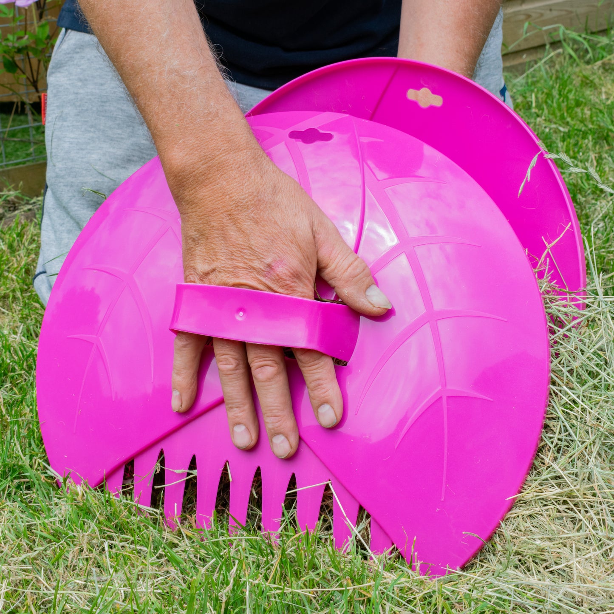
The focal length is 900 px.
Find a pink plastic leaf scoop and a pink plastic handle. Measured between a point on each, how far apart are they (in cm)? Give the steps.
Pink plastic leaf scoop: pixel (391, 379), depth ≈ 54.9 cm
Pink plastic handle: pixel (266, 318), depth ≈ 54.0 cm
Difference in the image plane ≈ 8.4 cm
Depth difference = 54.9 − 54.0 = 0.9 cm
Straight-line distance = √(difference in the image plane² + depth difference²) = √(8.4² + 0.9²) = 8.4 cm
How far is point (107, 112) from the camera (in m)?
0.83
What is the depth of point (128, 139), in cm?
83.0
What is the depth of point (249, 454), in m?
0.57
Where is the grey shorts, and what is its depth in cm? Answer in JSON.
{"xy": [122, 137], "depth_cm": 82.9}
